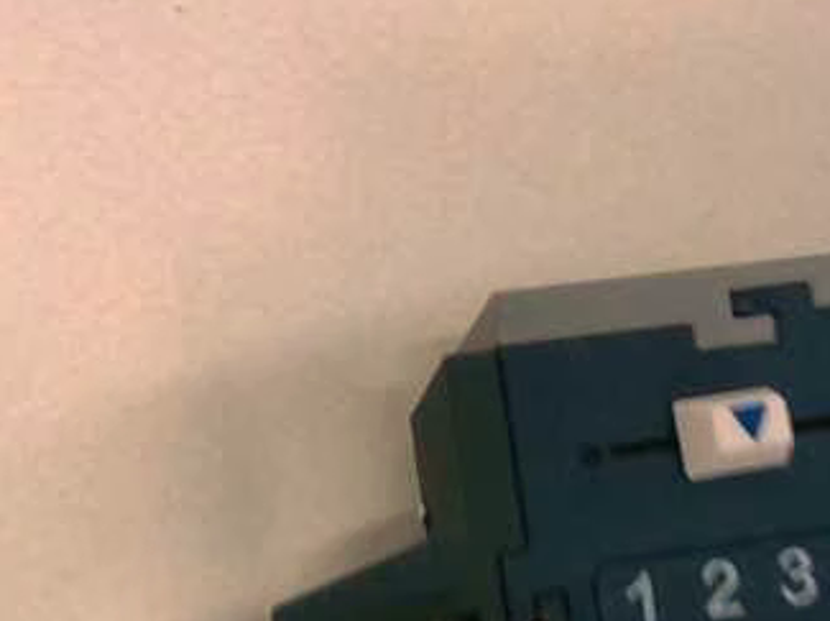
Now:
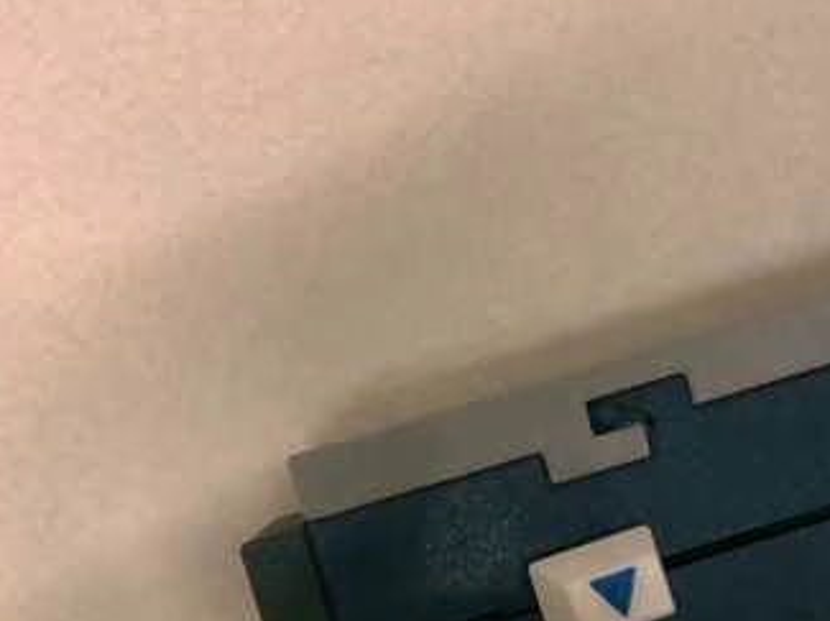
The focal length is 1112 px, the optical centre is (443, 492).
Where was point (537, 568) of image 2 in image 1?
[680, 406]
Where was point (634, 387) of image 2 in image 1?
[768, 286]
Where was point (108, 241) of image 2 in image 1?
[302, 168]
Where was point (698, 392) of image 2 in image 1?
[817, 299]
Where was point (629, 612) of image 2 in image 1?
[758, 436]
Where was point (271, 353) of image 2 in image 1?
[424, 282]
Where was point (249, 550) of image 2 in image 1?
[449, 362]
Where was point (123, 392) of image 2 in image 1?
[294, 294]
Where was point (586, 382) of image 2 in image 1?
[729, 275]
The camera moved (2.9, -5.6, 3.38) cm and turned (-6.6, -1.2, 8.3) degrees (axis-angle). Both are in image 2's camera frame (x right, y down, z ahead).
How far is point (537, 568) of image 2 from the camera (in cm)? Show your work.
Match in image 1: (680, 406)
Lens distortion: small
With the camera's turn undone = (680, 406) rotated by (6.6, 1.2, -8.3) degrees = (684, 239)
Parallax in y = 239 - 568 = -329 px
Pixels from centre = 239 - 492 = -253 px
Depth = (focal length · move down - pixels from centre · move ahead) / parallax = (1112 · (-5.6) - (-253) · 3.38) / (-329) = (-6227.2 - (-855.14)) / (-329) = -5372.06 / (-329) = 16.3 cm
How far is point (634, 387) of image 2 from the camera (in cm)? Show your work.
Match in image 1: (768, 286)
Lens distortion: small
With the camera's turn undone = (768, 286) rotated by (6.6, 1.2, -8.3) degrees = (760, 100)
Parallax in y = 100 - 387 = -287 px
Pixels from centre = 100 - 492 = -392 px
Depth = (focal length · move down - pixels from centre · move ahead) / parallax = (1112 · (-5.6) - (-392) · 3.38) / (-287) = (-6227.2 - (-1324.96)) / (-287) = -4902.24 / (-287) = 17.1 cm
